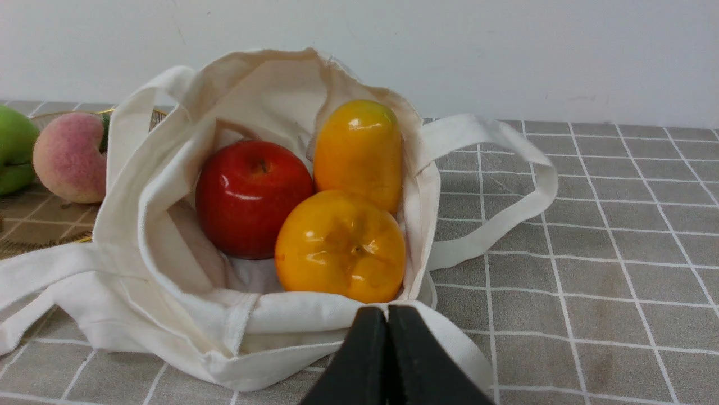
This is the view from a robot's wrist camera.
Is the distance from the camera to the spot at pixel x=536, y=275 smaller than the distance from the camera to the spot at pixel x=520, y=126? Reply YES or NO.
YES
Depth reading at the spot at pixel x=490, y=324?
11.3 inches
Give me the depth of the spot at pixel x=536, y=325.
11.3 inches
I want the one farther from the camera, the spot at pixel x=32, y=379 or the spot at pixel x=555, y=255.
the spot at pixel x=555, y=255
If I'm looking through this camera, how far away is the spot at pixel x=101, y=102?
22.3 inches
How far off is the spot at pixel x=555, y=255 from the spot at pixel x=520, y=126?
7.2 inches
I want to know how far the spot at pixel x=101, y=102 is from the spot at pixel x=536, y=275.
19.4 inches
